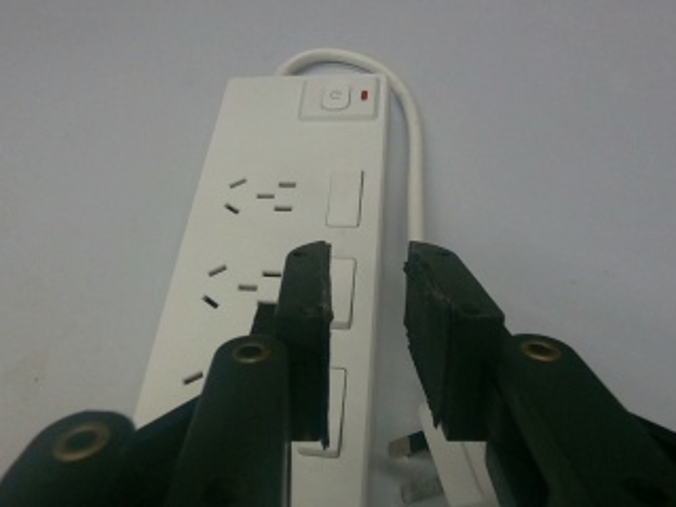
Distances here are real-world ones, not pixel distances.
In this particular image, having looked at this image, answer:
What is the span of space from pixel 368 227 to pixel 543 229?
8.1 cm

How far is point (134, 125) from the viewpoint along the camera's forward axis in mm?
268

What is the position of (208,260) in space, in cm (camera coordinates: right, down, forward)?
(-5.4, 0.3, 19.1)

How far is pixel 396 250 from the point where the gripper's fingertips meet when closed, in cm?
9.9

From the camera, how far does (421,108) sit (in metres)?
0.248

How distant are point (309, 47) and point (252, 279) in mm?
171

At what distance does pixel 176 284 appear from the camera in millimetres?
188

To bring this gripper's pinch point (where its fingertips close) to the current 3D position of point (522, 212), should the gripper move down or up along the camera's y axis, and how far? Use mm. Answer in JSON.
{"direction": "up", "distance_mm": 25}

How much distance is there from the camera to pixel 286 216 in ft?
0.645

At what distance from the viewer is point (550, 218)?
0.209 metres

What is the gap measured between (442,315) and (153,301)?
170 millimetres

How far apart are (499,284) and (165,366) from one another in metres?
0.140

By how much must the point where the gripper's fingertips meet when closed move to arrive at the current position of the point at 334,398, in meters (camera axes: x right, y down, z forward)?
(-0.007, 0.044, 0.046)

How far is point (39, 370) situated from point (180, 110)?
0.158 m

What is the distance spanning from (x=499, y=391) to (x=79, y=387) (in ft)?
0.624

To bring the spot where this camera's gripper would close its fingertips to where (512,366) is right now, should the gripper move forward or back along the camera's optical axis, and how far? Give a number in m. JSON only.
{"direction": "back", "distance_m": 0.044}

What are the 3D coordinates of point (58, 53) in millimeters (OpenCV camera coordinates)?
(-193, -138, 310)

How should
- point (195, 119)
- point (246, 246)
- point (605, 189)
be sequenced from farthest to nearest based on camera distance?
point (195, 119) → point (605, 189) → point (246, 246)

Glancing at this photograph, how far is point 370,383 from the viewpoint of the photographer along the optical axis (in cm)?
16.1

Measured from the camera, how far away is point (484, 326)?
0.074 meters

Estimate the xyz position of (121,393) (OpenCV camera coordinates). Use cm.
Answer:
(-9.3, 6.0, 19.4)

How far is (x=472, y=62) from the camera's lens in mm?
261

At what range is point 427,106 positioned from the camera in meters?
0.248

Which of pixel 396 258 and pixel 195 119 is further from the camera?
pixel 195 119

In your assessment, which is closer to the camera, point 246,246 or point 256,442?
point 256,442

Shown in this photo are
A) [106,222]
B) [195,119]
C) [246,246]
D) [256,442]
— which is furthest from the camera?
[195,119]

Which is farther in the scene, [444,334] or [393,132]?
[393,132]
